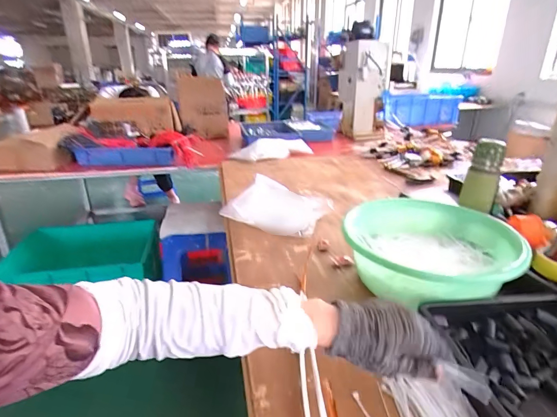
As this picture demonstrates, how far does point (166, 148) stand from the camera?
1438mm

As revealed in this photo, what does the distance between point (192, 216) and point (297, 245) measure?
2.293 ft

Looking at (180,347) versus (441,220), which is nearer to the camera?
(180,347)

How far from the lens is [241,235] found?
84.0 cm

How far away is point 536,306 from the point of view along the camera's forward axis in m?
0.530

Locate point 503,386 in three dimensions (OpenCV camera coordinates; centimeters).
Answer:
(29.3, 23.3, 44.3)

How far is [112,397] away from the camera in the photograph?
1.194 metres

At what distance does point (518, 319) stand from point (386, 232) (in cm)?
28.6

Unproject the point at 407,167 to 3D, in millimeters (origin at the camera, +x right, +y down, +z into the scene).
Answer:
(532, -171, 1400)

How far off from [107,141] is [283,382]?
142.2 centimetres

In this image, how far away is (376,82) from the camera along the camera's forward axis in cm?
183.1

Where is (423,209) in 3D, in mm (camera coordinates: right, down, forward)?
(317, 3, 742)

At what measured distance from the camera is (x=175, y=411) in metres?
1.173

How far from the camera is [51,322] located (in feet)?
0.827

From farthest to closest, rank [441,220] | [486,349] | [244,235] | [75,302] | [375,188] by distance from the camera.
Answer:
[375,188] > [244,235] > [441,220] > [486,349] > [75,302]

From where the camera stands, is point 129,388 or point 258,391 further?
point 129,388

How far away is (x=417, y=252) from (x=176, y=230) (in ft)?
2.842

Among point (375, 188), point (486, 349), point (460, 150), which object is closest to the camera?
point (486, 349)

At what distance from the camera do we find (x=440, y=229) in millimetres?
715

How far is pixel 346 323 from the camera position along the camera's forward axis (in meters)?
0.343

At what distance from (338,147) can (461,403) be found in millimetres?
1486

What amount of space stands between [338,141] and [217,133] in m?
0.702

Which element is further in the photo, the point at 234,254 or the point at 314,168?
the point at 314,168
